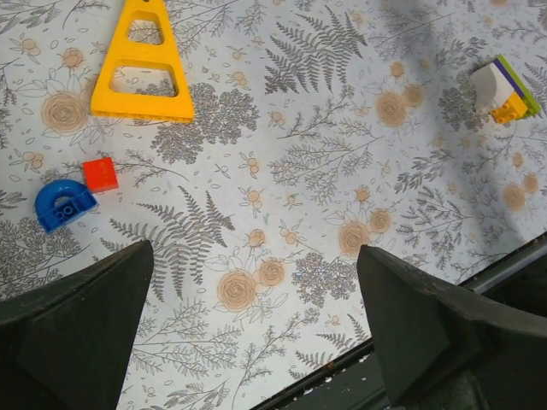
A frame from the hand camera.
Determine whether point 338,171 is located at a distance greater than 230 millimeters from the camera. yes
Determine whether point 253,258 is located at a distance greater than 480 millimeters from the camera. no
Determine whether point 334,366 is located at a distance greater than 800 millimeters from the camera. no
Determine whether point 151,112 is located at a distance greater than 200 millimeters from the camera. yes
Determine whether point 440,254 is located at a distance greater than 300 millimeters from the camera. yes
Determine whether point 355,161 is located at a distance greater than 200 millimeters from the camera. yes
